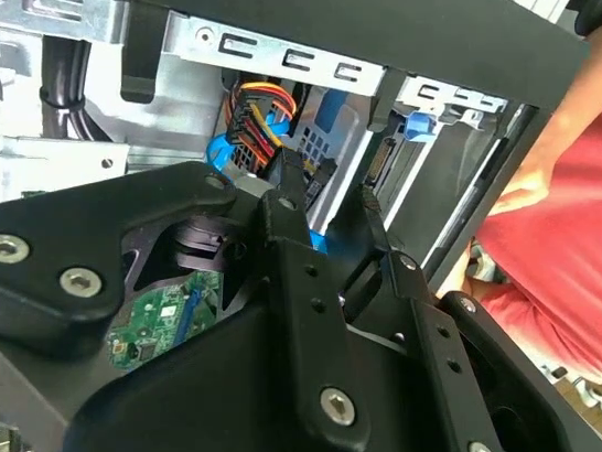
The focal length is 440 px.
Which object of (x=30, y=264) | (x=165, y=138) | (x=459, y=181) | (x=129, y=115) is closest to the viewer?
(x=30, y=264)

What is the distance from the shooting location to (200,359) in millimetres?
69

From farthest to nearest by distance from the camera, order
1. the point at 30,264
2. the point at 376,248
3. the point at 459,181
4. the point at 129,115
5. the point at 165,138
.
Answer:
the point at 165,138, the point at 129,115, the point at 459,181, the point at 376,248, the point at 30,264

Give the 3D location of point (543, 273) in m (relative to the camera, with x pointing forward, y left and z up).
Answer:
(0.745, -0.408, -0.081)

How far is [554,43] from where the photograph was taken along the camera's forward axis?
0.204 metres

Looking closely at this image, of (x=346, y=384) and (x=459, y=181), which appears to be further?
(x=459, y=181)

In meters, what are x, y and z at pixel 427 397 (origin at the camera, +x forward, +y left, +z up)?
(0.078, -0.022, -0.030)

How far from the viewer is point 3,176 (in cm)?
11.7

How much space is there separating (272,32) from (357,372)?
0.324 ft

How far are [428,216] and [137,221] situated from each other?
229mm

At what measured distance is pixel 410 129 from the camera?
20.8 centimetres

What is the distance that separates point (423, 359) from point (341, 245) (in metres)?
0.064

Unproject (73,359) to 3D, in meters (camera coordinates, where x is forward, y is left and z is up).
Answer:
(0.064, 0.034, -0.020)

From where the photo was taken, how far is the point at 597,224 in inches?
26.90

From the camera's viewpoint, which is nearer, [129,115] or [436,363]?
[436,363]

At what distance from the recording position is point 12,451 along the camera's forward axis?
358 millimetres

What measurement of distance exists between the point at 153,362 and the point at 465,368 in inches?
2.31

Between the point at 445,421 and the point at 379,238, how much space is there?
0.066 metres

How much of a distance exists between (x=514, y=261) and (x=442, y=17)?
2.324 ft

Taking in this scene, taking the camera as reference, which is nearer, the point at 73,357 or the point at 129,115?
the point at 73,357

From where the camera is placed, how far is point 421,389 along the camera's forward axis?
0.080m

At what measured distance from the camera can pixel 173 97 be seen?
30.3 centimetres

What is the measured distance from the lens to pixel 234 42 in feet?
0.404
